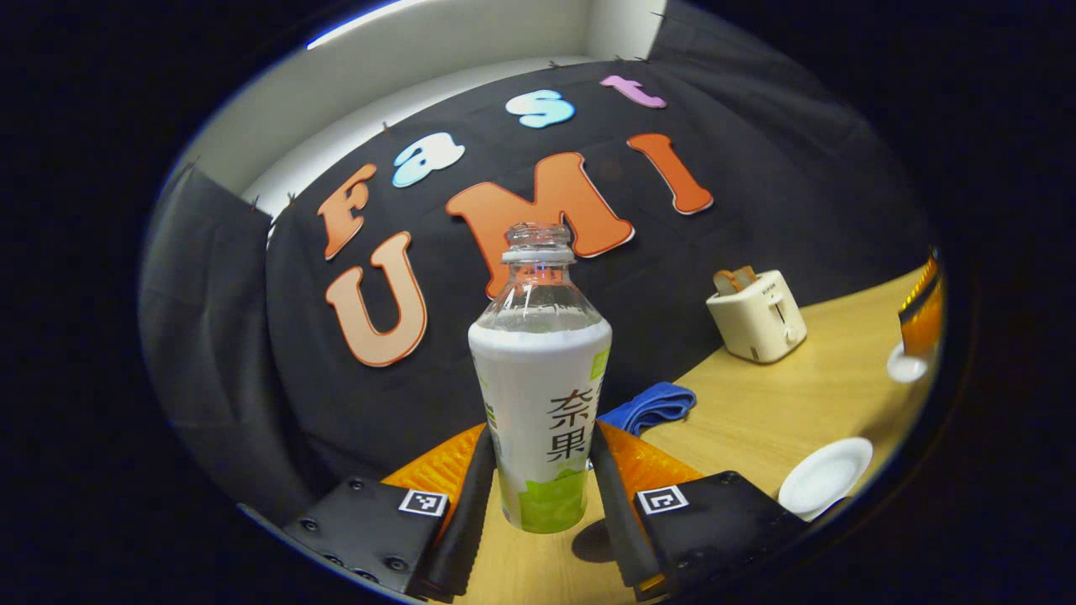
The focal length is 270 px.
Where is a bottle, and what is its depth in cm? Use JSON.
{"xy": [540, 337], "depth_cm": 8.4}
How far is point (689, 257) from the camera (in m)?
0.560
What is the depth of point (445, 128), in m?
0.721
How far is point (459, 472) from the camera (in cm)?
8.2
